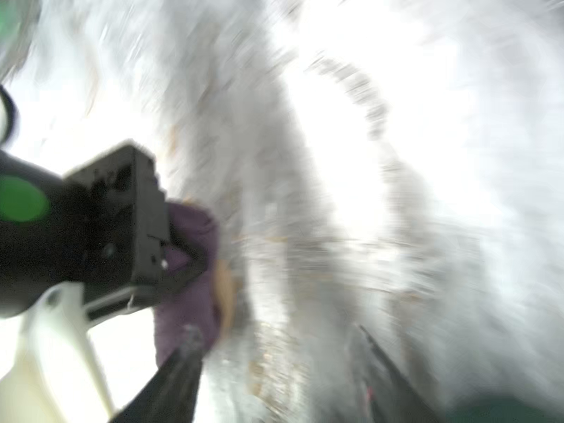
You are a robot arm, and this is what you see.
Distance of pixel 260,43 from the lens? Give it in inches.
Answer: Around 11.3 in
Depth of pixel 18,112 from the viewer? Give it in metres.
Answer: Around 0.232 m
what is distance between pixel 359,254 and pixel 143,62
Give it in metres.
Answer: Around 0.307 m
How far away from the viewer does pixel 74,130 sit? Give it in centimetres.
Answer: Around 23.4 cm
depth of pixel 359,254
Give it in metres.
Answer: Around 0.230 m
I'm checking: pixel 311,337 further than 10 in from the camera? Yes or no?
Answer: No
